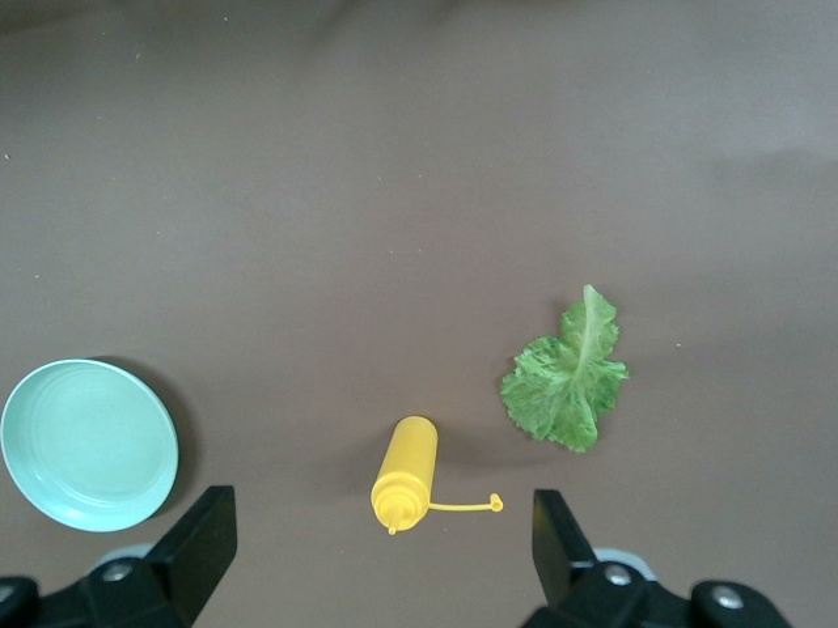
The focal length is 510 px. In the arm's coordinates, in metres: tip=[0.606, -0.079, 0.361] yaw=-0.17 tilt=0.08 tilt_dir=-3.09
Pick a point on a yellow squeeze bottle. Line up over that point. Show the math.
Yellow squeeze bottle: pixel (402, 487)
Spot straight below the gripper: (436, 327)
Error right in the picture ~ -0.021 m
Error up in the picture ~ -0.106 m
Picture right, in the arm's axes = (cos(yaw), sin(yaw)) = (cos(-0.17), sin(-0.17)) = (0.986, -0.169)
Picture up, in the arm's axes = (-sin(yaw), cos(yaw)) = (0.169, 0.986)
Move = error right * picture right + error up * picture up = -0.021 * (0.986, -0.169) + (-0.106) * (0.169, 0.986) = (-0.039, -0.101) m
Goal = tip + move = (0.606, -0.079) + (-0.039, -0.101) = (0.567, -0.180) m
Distance to move = sqrt((-0.039)**2 + (-0.101)**2) = 0.108 m
Lined up already (within 0.02 m)? 0.108 >= 0.02, so no
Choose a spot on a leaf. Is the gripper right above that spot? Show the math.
Leaf: pixel (563, 385)
Spot straight below the gripper: (436, 327)
Error right in the picture ~ 0.127 m
Error up in the picture ~ -0.056 m
Picture right, in the arm's axes = (cos(yaw), sin(yaw)) = (cos(-0.17), sin(-0.17)) = (0.986, -0.169)
Picture up, in the arm's axes = (-sin(yaw), cos(yaw)) = (0.169, 0.986)
Move = error right * picture right + error up * picture up = 0.127 * (0.986, -0.169) + (-0.056) * (0.169, 0.986) = (0.116, -0.077) m
Goal = tip + move = (0.606, -0.079) + (0.116, -0.077) = (0.722, -0.156) m
Distance to move = sqrt(0.116**2 + (-0.077)**2) = 0.139 m
Lined up (within 0.02 m)? 0.139 >= 0.02, so no
